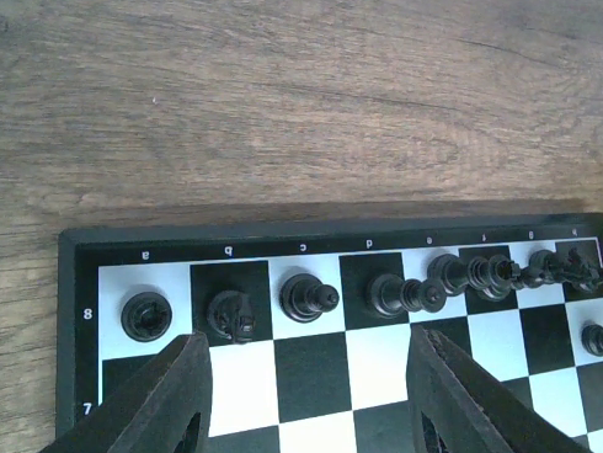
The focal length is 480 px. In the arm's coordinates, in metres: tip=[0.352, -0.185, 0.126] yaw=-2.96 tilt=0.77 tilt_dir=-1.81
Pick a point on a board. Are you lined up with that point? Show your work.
Board: pixel (309, 396)
Spot straight below the gripper: (232, 341)
Error right in the image ≈ 0.038 m
Error up in the image ≈ -0.024 m
Image right, in the arm's axes = (cos(yaw), sin(yaw)) = (cos(-2.96), sin(-2.96)) = (-0.984, -0.181)
Image up, in the arm's axes = (-sin(yaw), cos(yaw)) = (0.181, -0.984)
Move = error right × image right + error up × image up = 0.038 × (-0.984, -0.181) + (-0.024) × (0.181, -0.984) = (-0.042, 0.017) m
New position = tip + move = (0.352, -0.185) + (-0.042, 0.017) = (0.310, -0.168) m
Distance to move = √((-0.042)² + 0.017²) = 0.045 m
Lined up (within 0.02 m)? 0.045 ≥ 0.02, so no
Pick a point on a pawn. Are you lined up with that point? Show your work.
Pawn: pixel (599, 341)
Spot straight below the gripper: (232, 341)
Error right in the image ≈ 0.192 m
Error up in the image ≈ -0.008 m
Image right, in the arm's axes = (cos(yaw), sin(yaw)) = (cos(-2.96), sin(-2.96)) = (-0.984, -0.181)
Image up, in the arm's axes = (-sin(yaw), cos(yaw)) = (0.181, -0.984)
Move = error right × image right + error up × image up = 0.192 × (-0.984, -0.181) + (-0.008) × (0.181, -0.984) = (-0.190, -0.027) m
New position = tip + move = (0.352, -0.185) + (-0.190, -0.027) = (0.162, -0.212) m
Distance to move = √((-0.190)² + (-0.027)²) = 0.192 m
Lined up (within 0.02 m)? 0.192 ≥ 0.02, so no
